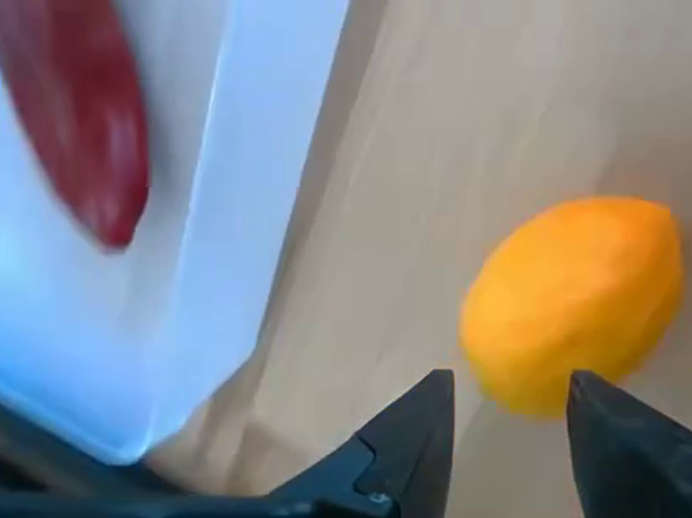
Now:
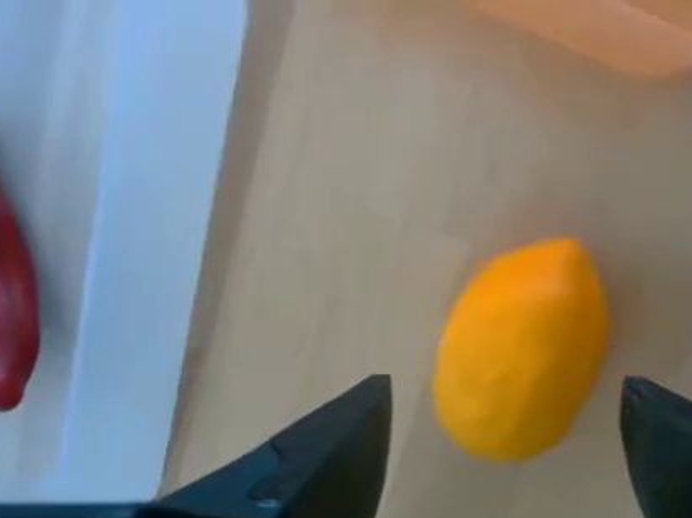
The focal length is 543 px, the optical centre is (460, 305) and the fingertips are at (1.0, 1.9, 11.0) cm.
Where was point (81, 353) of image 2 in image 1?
[191, 215]
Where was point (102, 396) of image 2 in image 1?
[206, 253]
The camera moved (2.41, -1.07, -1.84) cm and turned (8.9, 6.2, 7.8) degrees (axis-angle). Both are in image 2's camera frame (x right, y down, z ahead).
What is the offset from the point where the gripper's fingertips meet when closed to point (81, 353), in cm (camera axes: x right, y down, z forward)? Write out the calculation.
Same point in image 1: (191, 215)
Lens distortion: small, but the point shifts too little to triangulate reliably
Depth by eye ≈ 23.5 cm
Right of the camera ≈ -16.7 cm
Down from the camera ≈ 2.1 cm
From the fingertips = (right, down, depth) - fingertips = (-16.7, 2.1, 23.5) - (1.0, 1.9, 11.0) = (-17.7, 0.2, 12.5) cm
Between the fingers? no
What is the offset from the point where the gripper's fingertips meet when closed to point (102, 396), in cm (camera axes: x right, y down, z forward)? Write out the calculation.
Same point in image 1: (206, 253)
Lens distortion: small, but the point shifts too little to triangulate reliably
Depth by eye ≈ 23.6 cm
Right of the camera ≈ -15.8 cm
Down from the camera ≈ 4.0 cm
From the fingertips = (right, down, depth) - fingertips = (-15.8, 4.0, 23.6) - (1.0, 1.9, 11.0) = (-16.8, 2.1, 12.6) cm
Between the fingers? no
